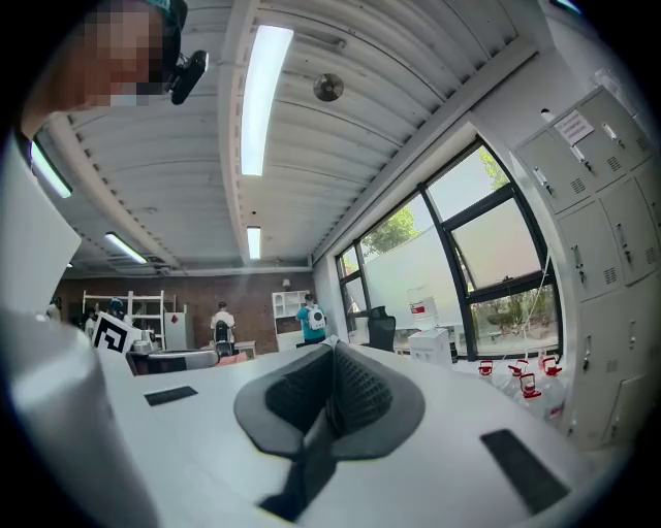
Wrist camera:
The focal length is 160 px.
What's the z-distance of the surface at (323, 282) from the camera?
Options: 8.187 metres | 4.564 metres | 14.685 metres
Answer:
4.564 metres
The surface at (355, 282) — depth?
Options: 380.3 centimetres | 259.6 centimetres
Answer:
380.3 centimetres
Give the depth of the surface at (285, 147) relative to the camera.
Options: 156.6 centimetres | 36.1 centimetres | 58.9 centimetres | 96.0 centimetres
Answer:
156.6 centimetres
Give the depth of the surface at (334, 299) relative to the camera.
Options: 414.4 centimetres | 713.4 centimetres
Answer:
414.4 centimetres
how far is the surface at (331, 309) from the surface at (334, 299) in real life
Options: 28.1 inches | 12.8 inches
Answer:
12.8 inches
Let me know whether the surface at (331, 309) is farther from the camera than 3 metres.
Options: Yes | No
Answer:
Yes
